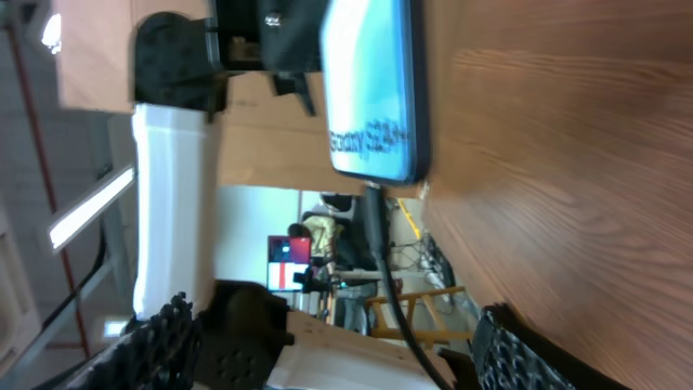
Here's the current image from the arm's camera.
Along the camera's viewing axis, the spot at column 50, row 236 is 226.9 centimeters out.
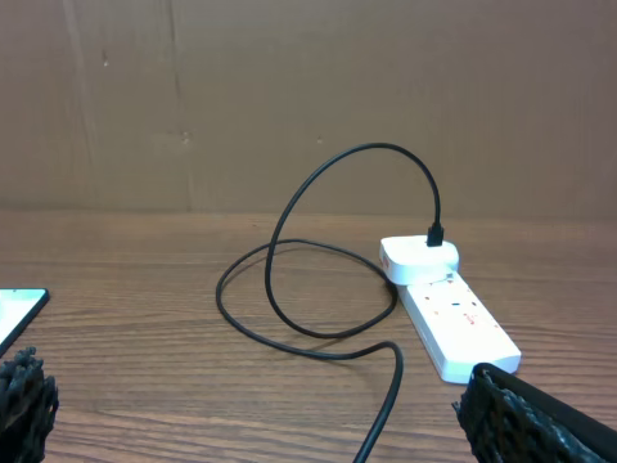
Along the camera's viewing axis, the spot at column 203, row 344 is 36.6 centimeters out.
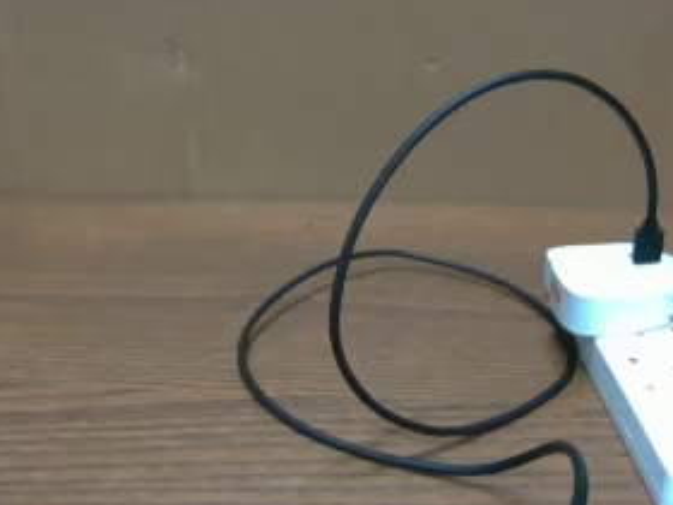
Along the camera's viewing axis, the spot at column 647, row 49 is 55.1 centimeters out.
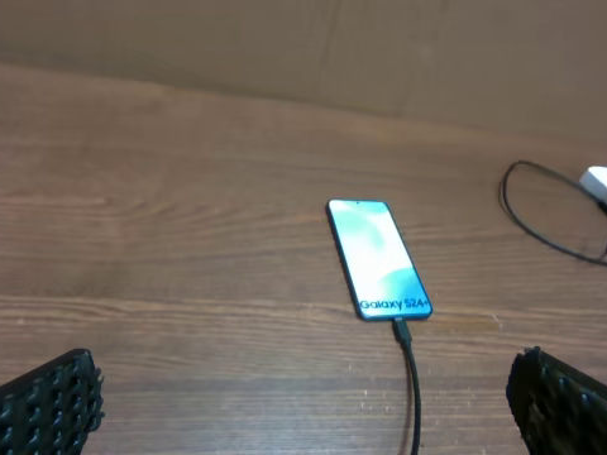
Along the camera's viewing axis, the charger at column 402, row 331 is 36.7 centimeters out.
